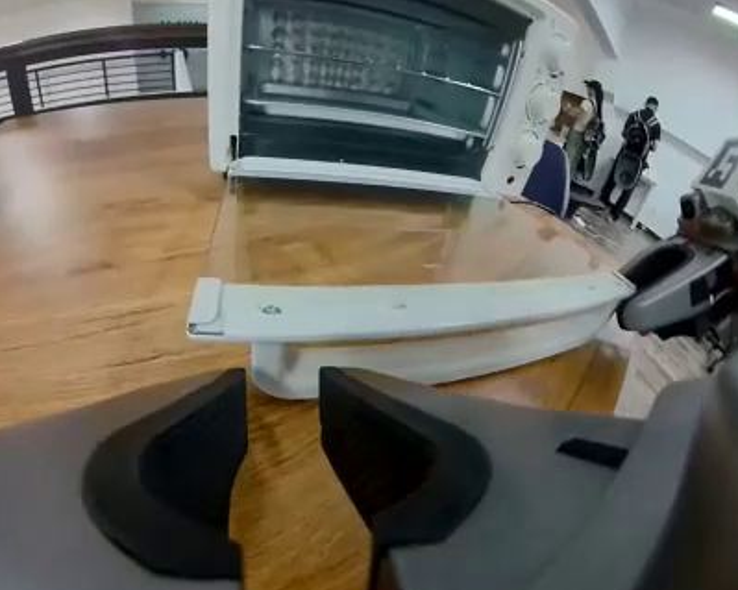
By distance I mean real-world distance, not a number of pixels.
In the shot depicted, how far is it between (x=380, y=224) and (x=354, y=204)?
41mm

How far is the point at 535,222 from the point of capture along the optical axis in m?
0.401

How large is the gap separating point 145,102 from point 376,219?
76.5cm

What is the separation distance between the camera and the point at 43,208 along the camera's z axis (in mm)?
145

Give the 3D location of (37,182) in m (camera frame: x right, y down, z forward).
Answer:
(-0.387, -0.115, 0.160)

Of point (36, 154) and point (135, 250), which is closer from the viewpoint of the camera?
point (135, 250)

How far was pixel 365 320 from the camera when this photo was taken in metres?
0.120

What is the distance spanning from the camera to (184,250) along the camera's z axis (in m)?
0.179

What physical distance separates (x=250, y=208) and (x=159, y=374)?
0.583 ft

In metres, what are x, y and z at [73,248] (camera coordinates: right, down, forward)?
(-0.229, -0.024, 0.138)

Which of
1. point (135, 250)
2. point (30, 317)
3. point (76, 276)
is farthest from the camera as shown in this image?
point (135, 250)

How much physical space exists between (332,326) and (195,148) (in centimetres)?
37.4

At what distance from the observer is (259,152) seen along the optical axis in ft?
0.824

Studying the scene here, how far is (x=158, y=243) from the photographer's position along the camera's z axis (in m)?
0.174

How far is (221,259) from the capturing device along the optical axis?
18.5 cm

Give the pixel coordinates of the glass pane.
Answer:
[380, 250]

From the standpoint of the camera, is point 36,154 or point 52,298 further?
point 36,154

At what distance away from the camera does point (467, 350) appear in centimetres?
16.3
